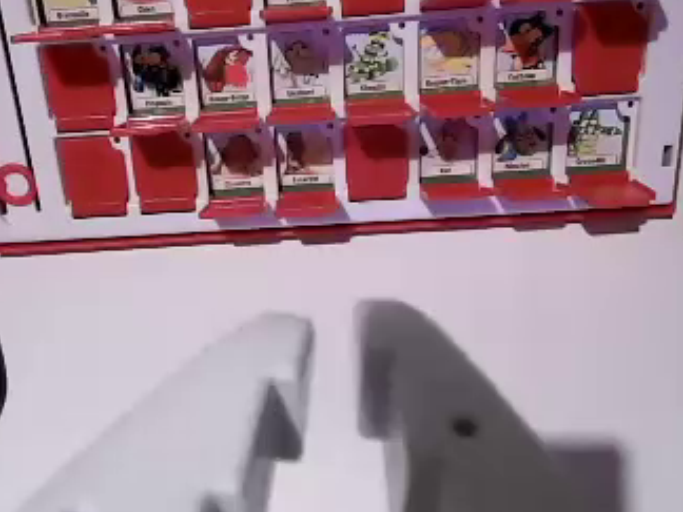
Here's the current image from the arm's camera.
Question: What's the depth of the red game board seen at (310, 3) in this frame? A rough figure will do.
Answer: 30 cm from the camera.

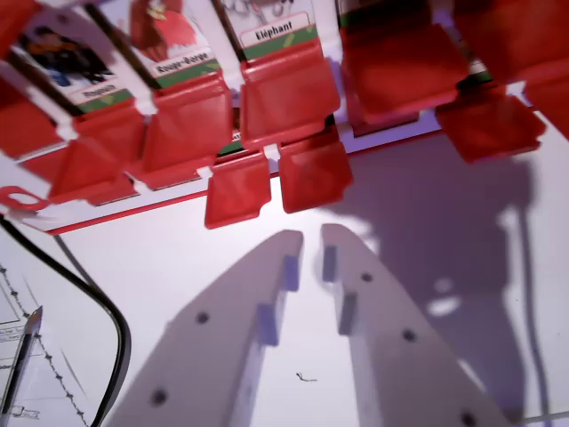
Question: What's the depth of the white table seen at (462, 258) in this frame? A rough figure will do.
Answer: 15 cm from the camera.

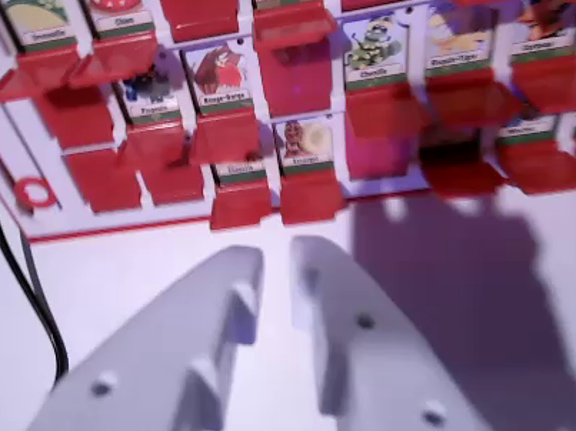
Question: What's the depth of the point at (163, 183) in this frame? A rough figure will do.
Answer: 22 cm from the camera.

